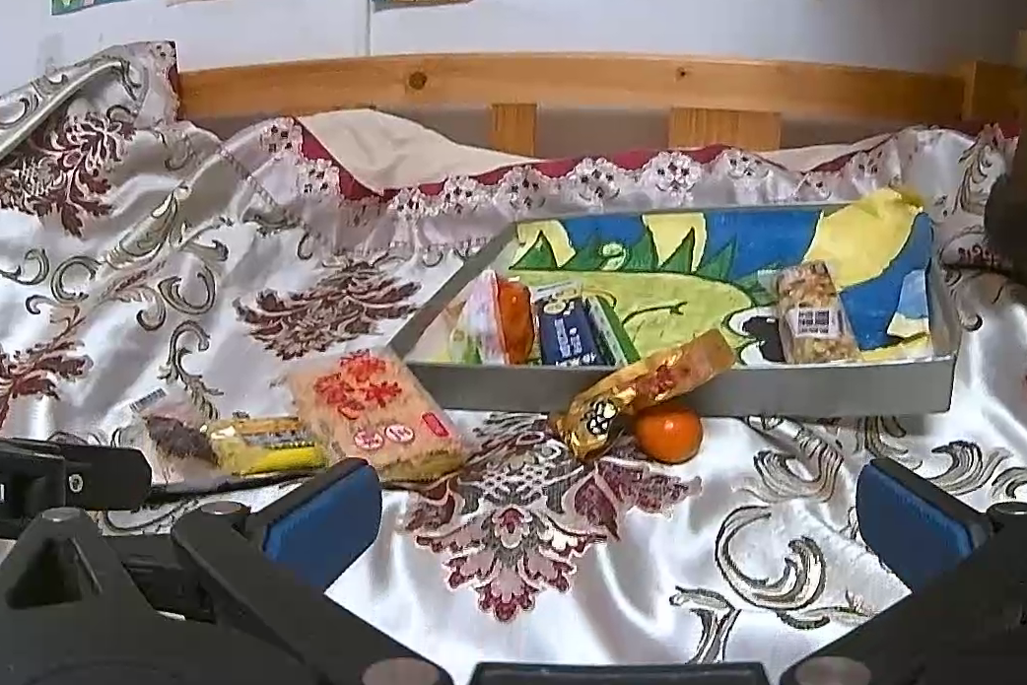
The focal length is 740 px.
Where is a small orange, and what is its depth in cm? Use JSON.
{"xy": [670, 432], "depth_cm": 35.6}
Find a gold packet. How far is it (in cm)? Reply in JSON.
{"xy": [646, 387], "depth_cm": 36.8}
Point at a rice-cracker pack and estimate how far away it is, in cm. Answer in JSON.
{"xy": [375, 402], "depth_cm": 38.8}
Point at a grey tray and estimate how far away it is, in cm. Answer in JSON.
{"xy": [828, 387], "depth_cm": 37.4}
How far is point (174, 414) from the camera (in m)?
0.408
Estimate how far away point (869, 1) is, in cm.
75.6
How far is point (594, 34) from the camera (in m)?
0.791
